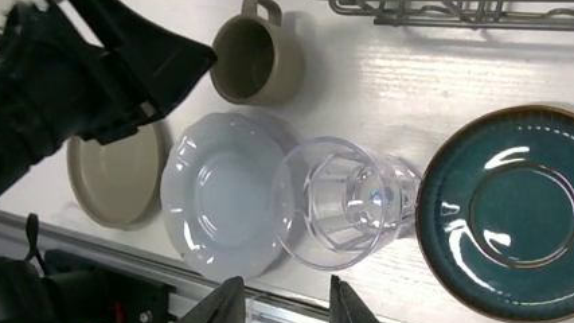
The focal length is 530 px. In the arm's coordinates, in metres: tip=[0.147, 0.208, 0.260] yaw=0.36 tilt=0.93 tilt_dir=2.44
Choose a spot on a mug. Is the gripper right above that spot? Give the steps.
Mug: pixel (258, 70)
Spot straight below the gripper: (499, 225)
Offset right in the image ~ -0.188 m
Offset up in the image ~ 0.118 m
Image right, in the arm's axes = (cos(yaw), sin(yaw)) = (cos(0.36), sin(0.36)) = (0.936, 0.352)
Image up, in the arm's axes = (-sin(yaw), cos(yaw)) = (-0.352, 0.936)
Move = offset right * image right + offset up * image up = -0.188 * (0.936, 0.352) + 0.118 * (-0.352, 0.936) = (-0.218, 0.044) m
New position = tip + move = (0.147, 0.208) + (-0.218, 0.044) = (-0.071, 0.252) m
Length of the move = sqrt((-0.218)**2 + 0.044**2) = 0.222 m
Lined up (within 0.02 m)? 0.222 >= 0.02, so no
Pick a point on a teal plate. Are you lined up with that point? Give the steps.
Teal plate: pixel (530, 214)
Spot straight below the gripper: (499, 225)
Offset right in the image ~ 0.019 m
Offset up in the image ~ 0.008 m
Image right, in the arm's axes = (cos(yaw), sin(yaw)) = (cos(0.36), sin(0.36)) = (0.936, 0.352)
Image up, in the arm's axes = (-sin(yaw), cos(yaw)) = (-0.352, 0.936)
Move = offset right * image right + offset up * image up = 0.019 * (0.936, 0.352) + 0.008 * (-0.352, 0.936) = (0.015, 0.014) m
New position = tip + move = (0.147, 0.208) + (0.015, 0.014) = (0.162, 0.222) m
Length of the move = sqrt(0.015**2 + 0.014**2) = 0.021 m
Lined up (within 0.02 m)? 0.021 >= 0.02, so no
